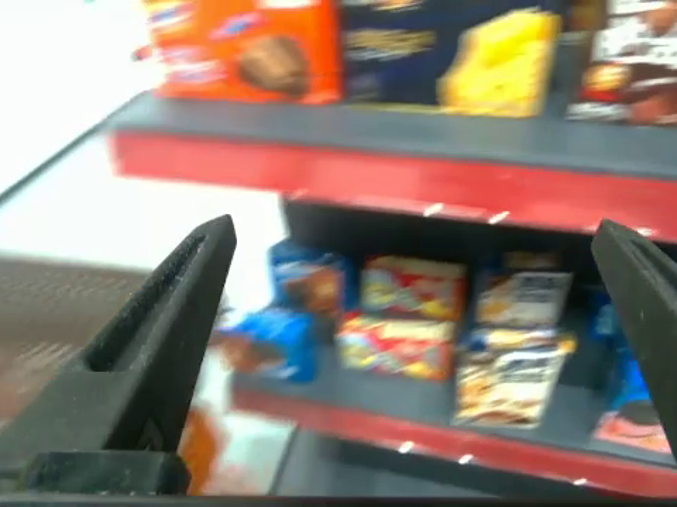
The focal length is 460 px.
1. What depth does the camera see the point at (529,35) at (centimeters)?
about 33.4 cm
2. How far does the point at (333,449) sit from the point at (567,389) (centimeters)?
about 57.1 cm
3. I want to know how far the point at (567,389) is from the camera. (Unit: centimeters)
about 61.7 cm
4. Find the real distance, not the image one, between the point at (384,383) and the point at (612,183). (Unit: centimeters)
about 43.8 cm
5. please estimate depth for the point at (373,430)
(Unit: centimeters)
about 65.5 cm
6. What's the camera depth reading for the point at (333,449) (centimeters)?
about 102.0 cm
7. Which of the point at (612,183) or the point at (384,383) is the shorter distance from the camera?
the point at (612,183)
